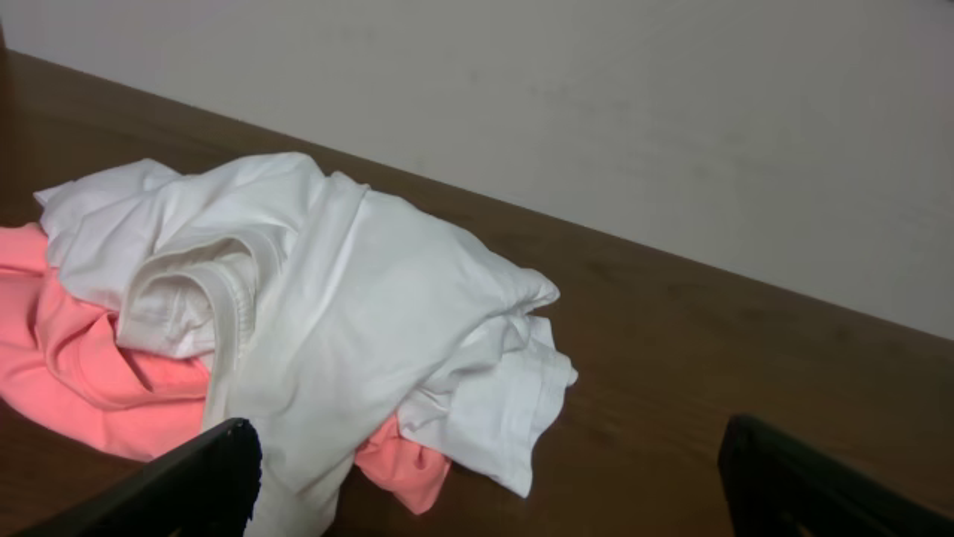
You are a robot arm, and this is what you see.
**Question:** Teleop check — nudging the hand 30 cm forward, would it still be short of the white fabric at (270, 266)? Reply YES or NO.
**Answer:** NO.

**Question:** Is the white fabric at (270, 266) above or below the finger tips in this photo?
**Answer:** Above.

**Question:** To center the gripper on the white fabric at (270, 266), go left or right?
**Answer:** left

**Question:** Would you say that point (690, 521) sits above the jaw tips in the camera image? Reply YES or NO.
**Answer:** NO.

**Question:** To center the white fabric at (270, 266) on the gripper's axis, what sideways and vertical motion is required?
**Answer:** Left by 11.0 cm / down by 3.8 cm.

